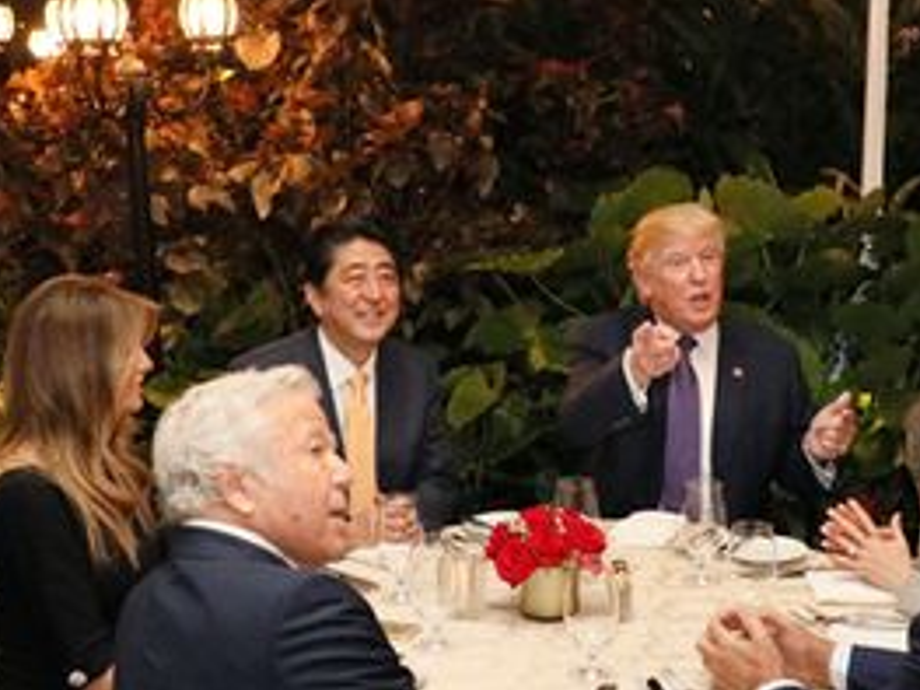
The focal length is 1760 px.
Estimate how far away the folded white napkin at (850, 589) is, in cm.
318.0
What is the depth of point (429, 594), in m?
3.071
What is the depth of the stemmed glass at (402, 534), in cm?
317.0
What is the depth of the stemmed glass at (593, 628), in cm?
297.0
